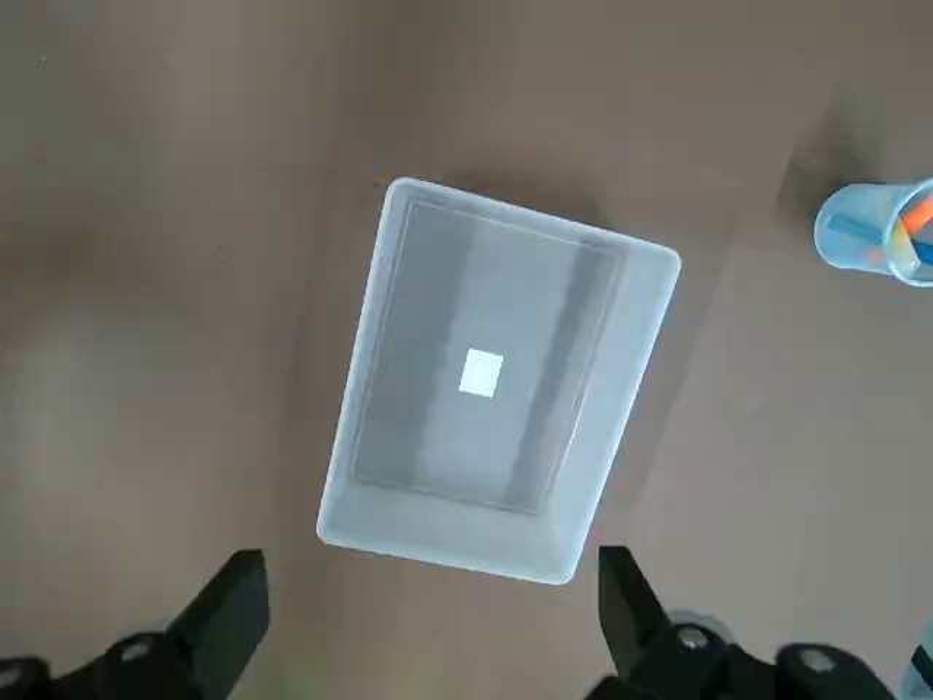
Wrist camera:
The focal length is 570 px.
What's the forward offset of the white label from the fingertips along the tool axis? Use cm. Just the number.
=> 41.9
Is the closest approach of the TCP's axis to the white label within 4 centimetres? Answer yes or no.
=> Yes
